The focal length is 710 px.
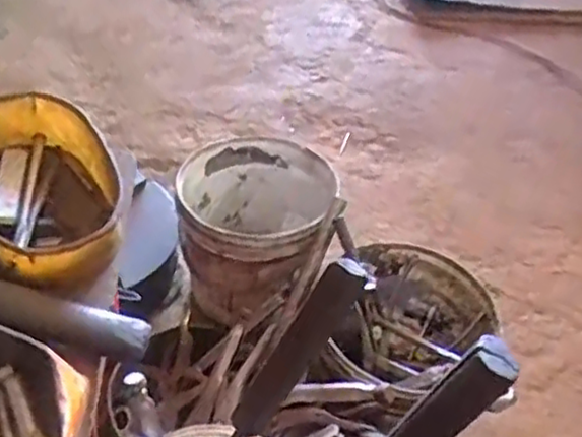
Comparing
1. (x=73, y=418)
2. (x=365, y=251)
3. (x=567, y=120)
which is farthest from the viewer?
(x=567, y=120)

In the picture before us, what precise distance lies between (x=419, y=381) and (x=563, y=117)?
70.9cm

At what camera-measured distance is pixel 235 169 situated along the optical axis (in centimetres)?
90.0

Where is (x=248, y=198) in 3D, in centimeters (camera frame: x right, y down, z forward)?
(-5.6, -2.6, 93.2)

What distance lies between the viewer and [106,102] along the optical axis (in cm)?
107.6

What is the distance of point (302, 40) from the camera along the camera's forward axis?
1.341 meters

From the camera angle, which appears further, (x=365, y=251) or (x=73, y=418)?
(x=365, y=251)

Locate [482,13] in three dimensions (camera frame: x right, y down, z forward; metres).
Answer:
(0.368, -0.393, 1.382)

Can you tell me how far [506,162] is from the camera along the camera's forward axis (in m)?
1.223

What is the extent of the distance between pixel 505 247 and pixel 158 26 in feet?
2.294

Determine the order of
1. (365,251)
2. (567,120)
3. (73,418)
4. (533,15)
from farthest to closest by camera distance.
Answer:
(533,15), (567,120), (365,251), (73,418)

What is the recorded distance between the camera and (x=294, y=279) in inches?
32.35

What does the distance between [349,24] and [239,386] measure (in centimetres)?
85.2

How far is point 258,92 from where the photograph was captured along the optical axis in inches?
44.71

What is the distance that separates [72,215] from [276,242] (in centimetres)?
25.3

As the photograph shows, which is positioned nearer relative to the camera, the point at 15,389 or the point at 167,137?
the point at 15,389

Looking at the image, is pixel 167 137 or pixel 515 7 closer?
pixel 167 137

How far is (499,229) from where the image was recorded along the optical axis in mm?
1090

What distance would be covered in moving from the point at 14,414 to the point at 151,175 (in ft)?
2.329

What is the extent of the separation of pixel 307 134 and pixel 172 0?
1.467 ft

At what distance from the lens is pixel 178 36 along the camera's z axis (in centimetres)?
124.4

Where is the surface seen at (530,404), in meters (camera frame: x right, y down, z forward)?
(0.293, 0.228, 0.886)

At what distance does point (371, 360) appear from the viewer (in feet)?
2.482
